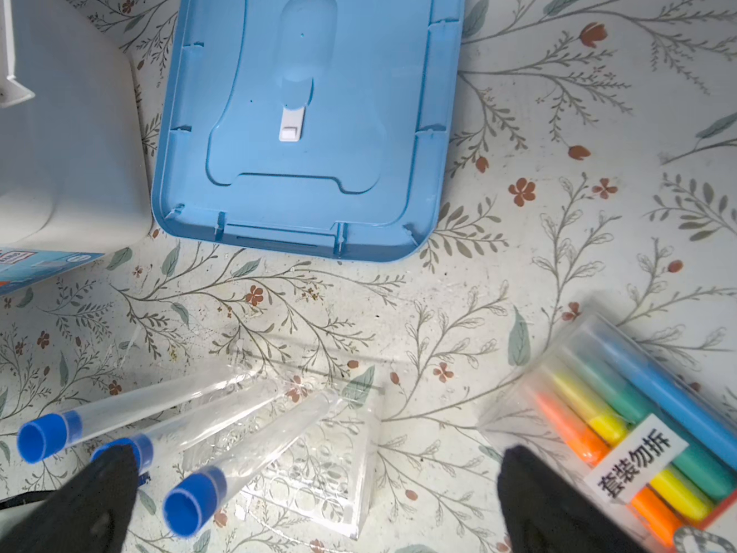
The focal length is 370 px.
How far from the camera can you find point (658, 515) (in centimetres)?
22.6

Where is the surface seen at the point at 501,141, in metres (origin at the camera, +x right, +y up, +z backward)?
(0.088, 0.088, -0.267)

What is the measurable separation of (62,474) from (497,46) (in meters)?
0.505

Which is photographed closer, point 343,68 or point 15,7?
point 15,7

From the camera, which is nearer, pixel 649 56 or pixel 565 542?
pixel 565 542

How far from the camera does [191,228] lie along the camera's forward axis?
0.309m

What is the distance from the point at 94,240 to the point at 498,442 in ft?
1.065

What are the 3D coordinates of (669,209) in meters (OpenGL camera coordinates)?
(0.175, 0.039, -0.247)

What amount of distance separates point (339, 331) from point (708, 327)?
21.6 cm

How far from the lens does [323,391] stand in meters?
0.267

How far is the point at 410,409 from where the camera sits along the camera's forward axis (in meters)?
0.270

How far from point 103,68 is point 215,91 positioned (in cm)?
10.0

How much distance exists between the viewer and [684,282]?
0.800ft

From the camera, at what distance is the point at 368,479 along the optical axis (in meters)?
0.266

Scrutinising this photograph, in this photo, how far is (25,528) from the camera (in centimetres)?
6.2

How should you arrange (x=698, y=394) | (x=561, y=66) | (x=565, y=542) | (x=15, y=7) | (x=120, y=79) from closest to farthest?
(x=565, y=542) → (x=15, y=7) → (x=698, y=394) → (x=561, y=66) → (x=120, y=79)

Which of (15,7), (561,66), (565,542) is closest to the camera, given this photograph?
(565,542)

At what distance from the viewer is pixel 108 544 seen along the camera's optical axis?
0.261ft

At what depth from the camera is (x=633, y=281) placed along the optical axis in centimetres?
24.9

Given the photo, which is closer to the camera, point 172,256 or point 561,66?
point 561,66

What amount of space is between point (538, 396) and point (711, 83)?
20.1 cm

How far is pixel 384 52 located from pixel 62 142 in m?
0.241

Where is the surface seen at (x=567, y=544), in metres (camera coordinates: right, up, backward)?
(0.036, -0.046, -0.079)
